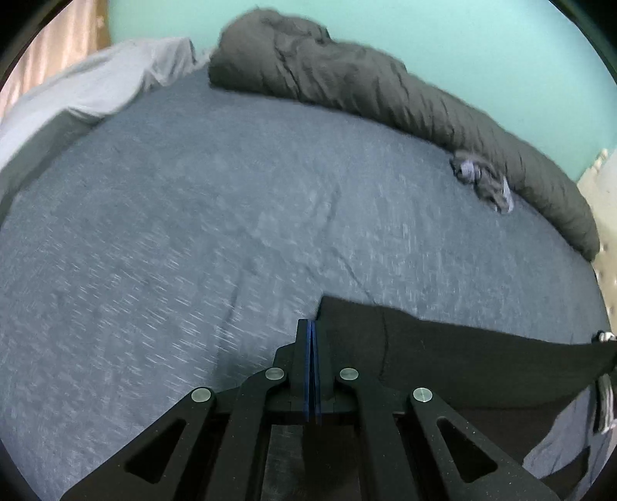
Given the rolled dark duvet seen at (347,81) and the blue-grey bedsheet seen at (193,231), the farther one from the lens is the rolled dark duvet.
Between point (297,187) and point (429,332), the object deeper in the scene is point (297,187).
The black garment seen at (463,366) sits 20.2 centimetres from the camera.
The distance from point (282,283) to the black garment seen at (463,366) is 21.8 centimetres.
